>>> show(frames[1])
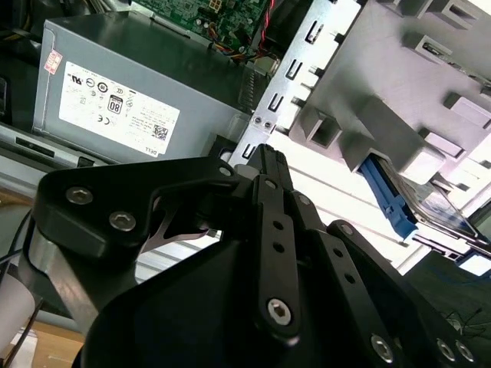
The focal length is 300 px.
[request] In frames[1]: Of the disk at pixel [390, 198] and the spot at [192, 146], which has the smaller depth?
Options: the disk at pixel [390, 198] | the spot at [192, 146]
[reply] the spot at [192, 146]
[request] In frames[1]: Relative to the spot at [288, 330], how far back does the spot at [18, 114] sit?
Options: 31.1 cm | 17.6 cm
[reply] 17.6 cm
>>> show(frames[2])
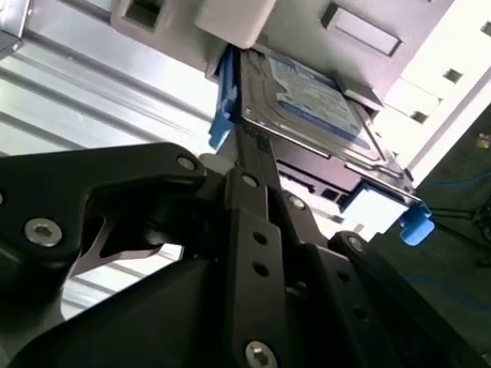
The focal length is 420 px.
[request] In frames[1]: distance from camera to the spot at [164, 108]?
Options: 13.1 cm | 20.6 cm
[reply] 20.6 cm
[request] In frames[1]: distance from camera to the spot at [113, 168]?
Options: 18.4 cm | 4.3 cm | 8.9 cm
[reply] 8.9 cm
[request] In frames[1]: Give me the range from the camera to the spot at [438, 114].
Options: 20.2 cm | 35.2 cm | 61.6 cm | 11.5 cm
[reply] 35.2 cm
